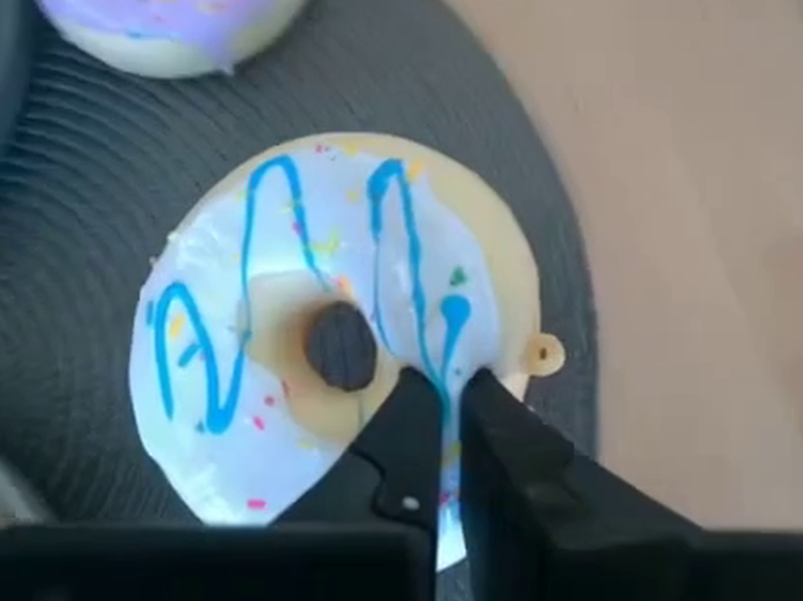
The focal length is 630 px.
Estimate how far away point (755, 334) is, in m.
0.161
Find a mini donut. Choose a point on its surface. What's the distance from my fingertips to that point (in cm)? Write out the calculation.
Where the fingertips would meet: at (449, 416), depth ≈ 10.9 cm
Mini donut: at (169, 18), depth ≈ 16.0 cm
Ahead = object depth - fingertip depth = 16.0 - 10.9 = 5.1 cm
Right of the fingertips ≈ -6.7 cm
Down from the fingertips ≈ -9.3 cm
Straight-line distance = √(ahead² + right² + down²) = √(5.1² + (-6.7)² + (-9.3)²) = 12.5 cm
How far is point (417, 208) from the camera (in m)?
0.110
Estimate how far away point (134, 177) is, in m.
0.182
